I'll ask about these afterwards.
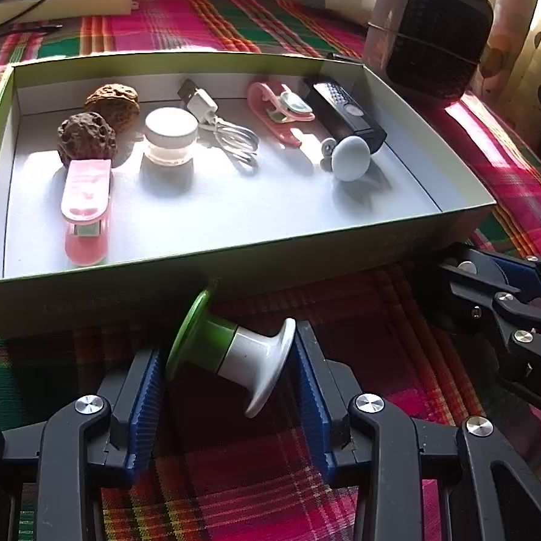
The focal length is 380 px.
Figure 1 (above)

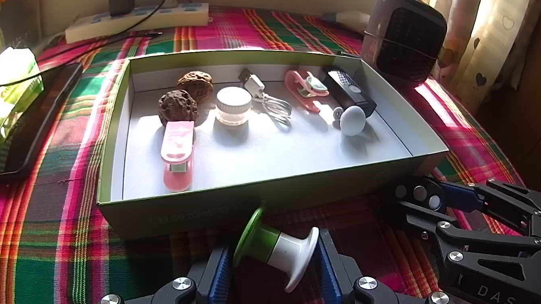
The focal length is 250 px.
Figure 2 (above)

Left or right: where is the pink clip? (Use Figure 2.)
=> left
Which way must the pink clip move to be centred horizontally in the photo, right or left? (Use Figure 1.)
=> right
